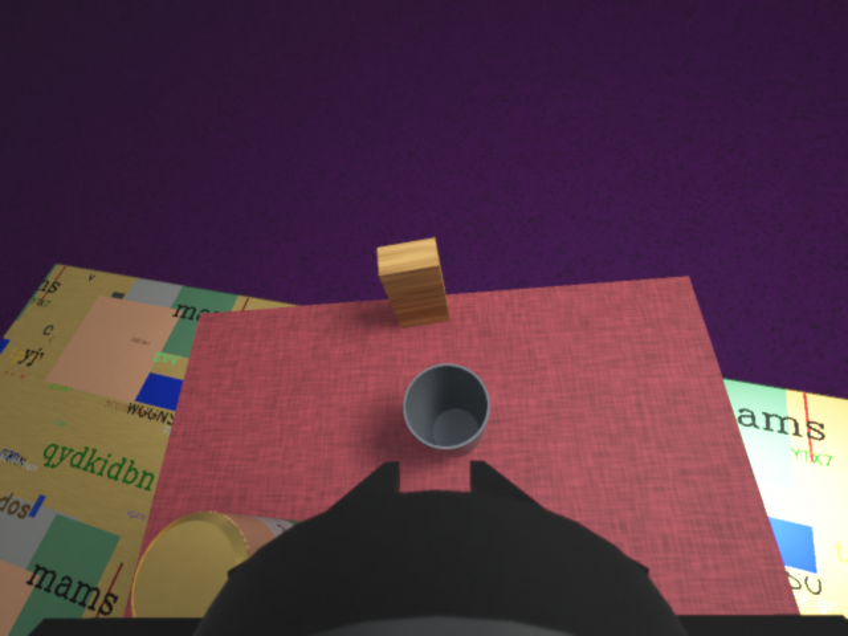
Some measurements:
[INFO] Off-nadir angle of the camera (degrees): 28°
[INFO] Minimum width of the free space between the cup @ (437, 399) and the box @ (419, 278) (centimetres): 7 centimeters
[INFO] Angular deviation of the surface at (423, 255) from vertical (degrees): 90°
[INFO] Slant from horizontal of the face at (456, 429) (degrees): 0°
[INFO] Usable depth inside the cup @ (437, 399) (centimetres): 7 centimeters
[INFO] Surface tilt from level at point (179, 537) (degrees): 0°
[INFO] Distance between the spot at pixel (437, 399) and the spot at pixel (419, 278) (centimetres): 9 centimeters
